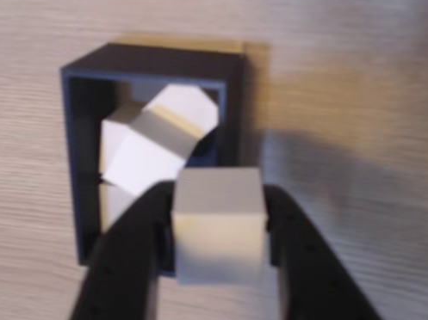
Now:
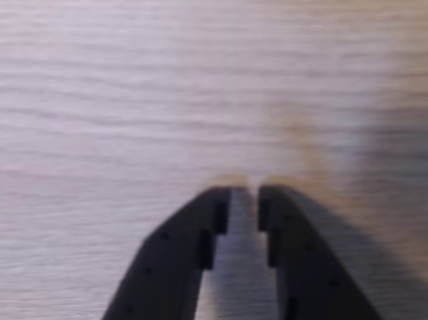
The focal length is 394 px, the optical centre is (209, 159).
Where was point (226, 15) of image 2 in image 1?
out of view
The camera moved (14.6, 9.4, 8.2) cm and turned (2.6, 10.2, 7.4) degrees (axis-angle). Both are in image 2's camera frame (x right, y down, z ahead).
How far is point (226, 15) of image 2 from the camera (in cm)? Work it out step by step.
Match in image 1: out of view, so can't triangulate
Depth: about 11.7 cm
